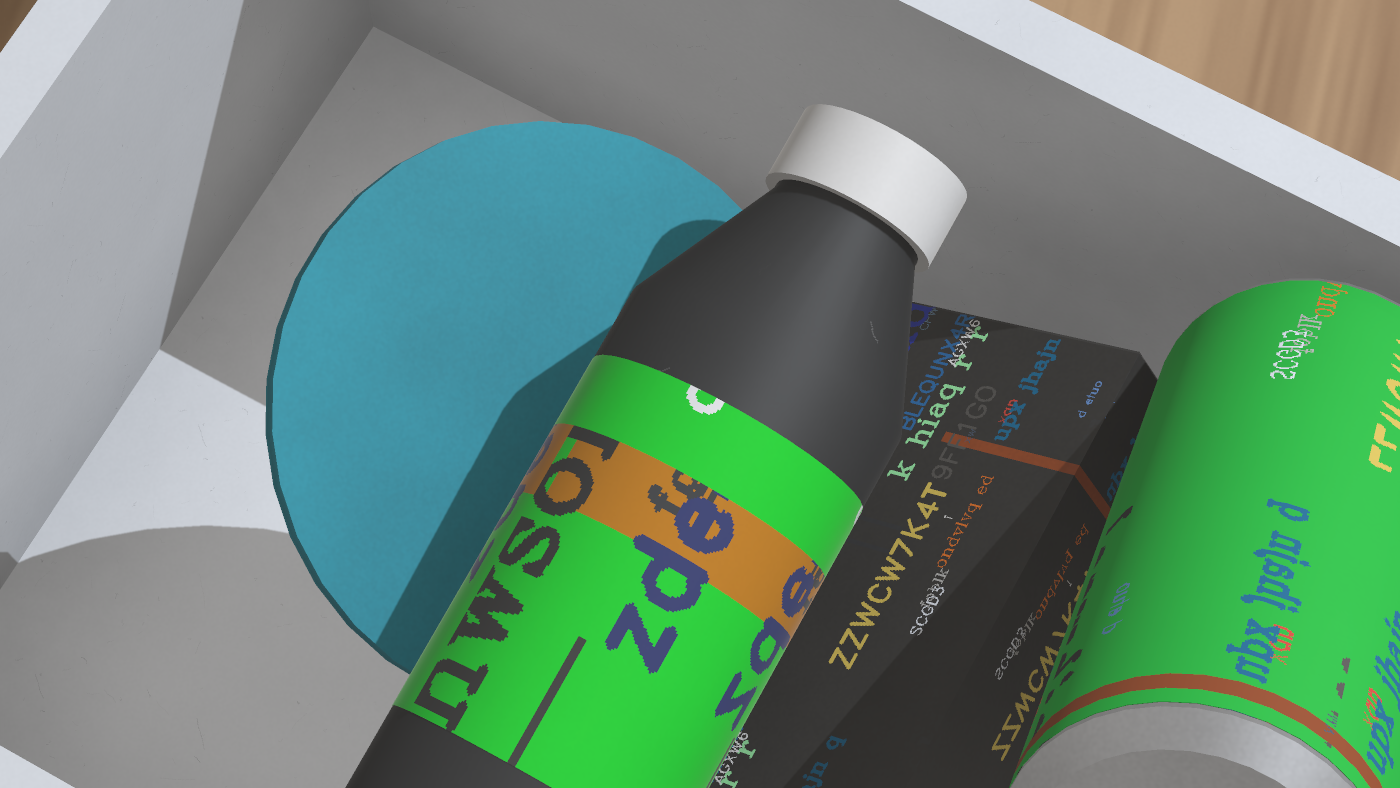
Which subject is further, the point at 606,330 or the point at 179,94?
the point at 179,94

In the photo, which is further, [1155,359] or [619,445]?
[1155,359]

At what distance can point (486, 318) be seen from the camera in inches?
19.63

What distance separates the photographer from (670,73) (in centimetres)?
57.8

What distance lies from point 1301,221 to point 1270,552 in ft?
0.31

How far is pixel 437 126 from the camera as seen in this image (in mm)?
626

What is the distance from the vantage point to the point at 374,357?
1.608ft

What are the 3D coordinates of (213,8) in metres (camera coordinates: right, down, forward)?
(-0.088, -0.069, 0.547)

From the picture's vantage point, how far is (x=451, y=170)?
498 mm

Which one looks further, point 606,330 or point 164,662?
point 164,662

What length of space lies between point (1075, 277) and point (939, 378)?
0.05 m

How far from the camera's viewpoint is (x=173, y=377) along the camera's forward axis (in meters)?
0.61

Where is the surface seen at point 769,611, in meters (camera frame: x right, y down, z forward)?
(0.011, 0.033, 0.462)

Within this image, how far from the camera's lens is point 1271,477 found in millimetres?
442

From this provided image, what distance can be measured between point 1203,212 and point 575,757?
0.492 feet

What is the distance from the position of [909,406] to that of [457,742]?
0.12 m

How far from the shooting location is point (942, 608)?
500 millimetres
